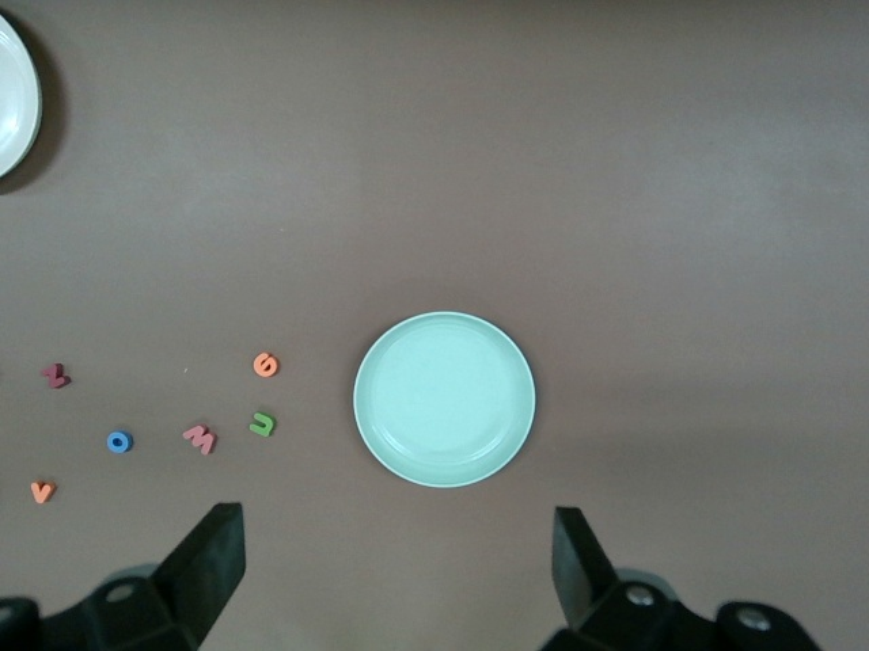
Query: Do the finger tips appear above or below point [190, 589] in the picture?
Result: above
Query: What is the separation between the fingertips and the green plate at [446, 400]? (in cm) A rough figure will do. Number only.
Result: 43
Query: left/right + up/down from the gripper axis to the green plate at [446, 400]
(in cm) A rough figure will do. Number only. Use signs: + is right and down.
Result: (2, 7)
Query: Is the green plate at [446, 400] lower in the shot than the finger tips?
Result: no
